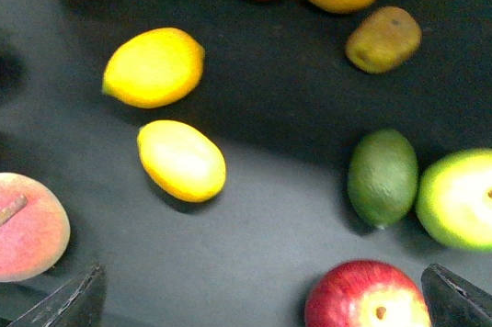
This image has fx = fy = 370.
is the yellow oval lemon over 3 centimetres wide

Yes

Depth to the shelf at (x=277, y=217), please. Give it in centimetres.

32.5 centimetres

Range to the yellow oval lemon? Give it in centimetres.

30.6 centimetres

